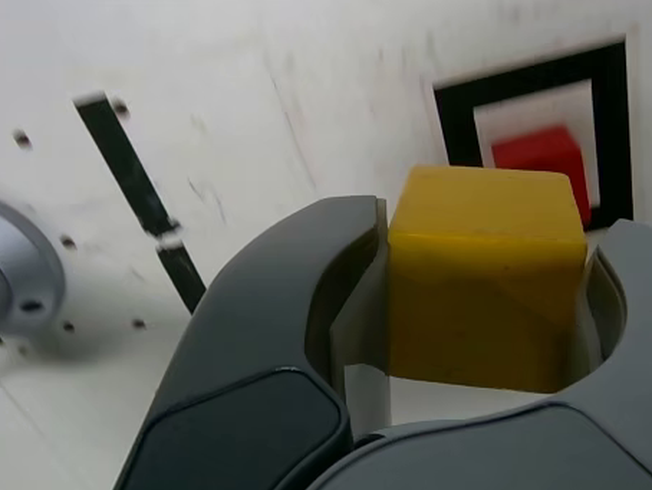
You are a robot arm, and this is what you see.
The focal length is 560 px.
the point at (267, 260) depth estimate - 10 centimetres.
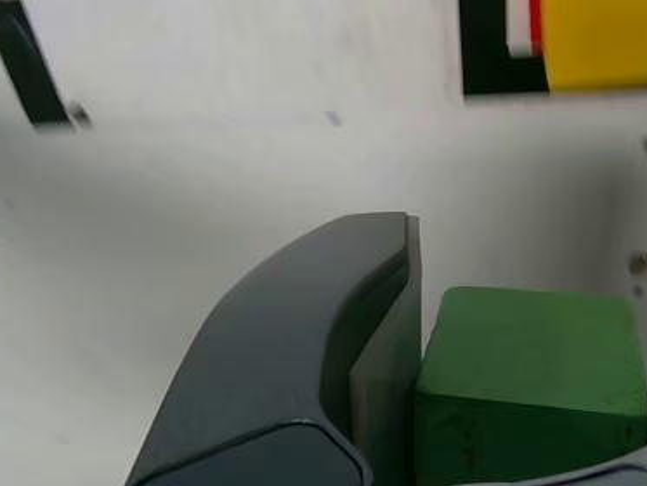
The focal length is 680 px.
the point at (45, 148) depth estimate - 32 centimetres.
